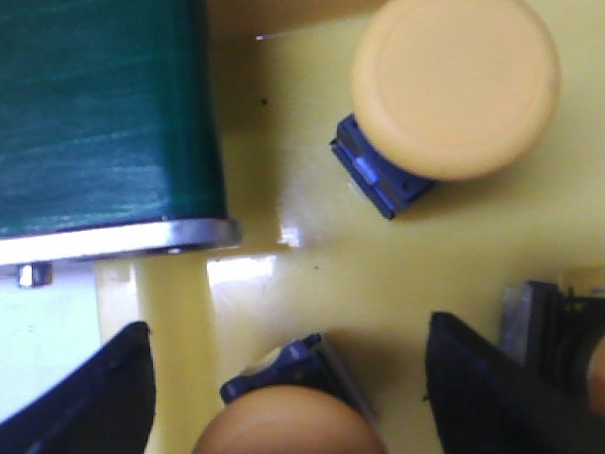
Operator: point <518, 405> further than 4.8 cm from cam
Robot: Yes.
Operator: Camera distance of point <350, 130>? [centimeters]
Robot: About 14.0 cm.
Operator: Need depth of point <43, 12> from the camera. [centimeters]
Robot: About 11.2 cm.
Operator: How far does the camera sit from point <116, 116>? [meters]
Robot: About 0.109 m.
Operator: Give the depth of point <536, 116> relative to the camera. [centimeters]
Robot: About 9.9 cm.
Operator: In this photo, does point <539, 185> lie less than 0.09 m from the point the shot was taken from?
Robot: No.
